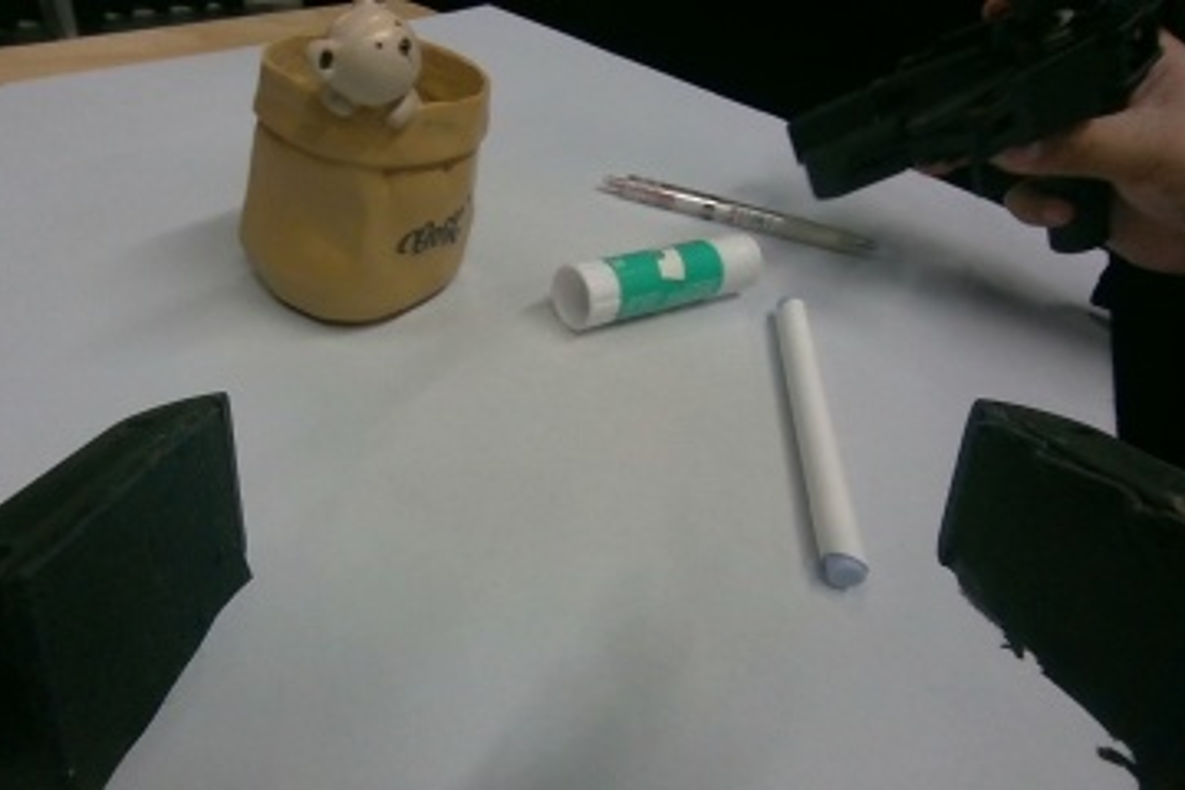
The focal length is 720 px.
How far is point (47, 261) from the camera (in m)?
0.248
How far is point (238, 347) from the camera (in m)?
0.235
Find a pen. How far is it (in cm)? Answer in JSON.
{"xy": [633, 189], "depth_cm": 37.8}
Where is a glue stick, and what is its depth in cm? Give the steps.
Pixel: (623, 288)
Edge pixels: (651, 251), (664, 309)
Span in the image = √((664 − 651)² + (309 − 251)²) = 59 px
Actual span ≈ 2.3 cm
Depth = focal length × actual span ÷ span in the image = 720 × 2.3 ÷ 59 = 28.1 cm
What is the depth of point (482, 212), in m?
0.336
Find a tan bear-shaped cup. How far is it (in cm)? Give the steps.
Pixel: (360, 179)
Edge pixels: (251, 165), (473, 191)
Span in the image = √((473 − 251)² + (191 − 165)²) = 224 px
Actual span ≈ 7.4 cm
Depth = focal length × actual span ÷ span in the image = 720 × 7.4 ÷ 224 = 23.8 cm
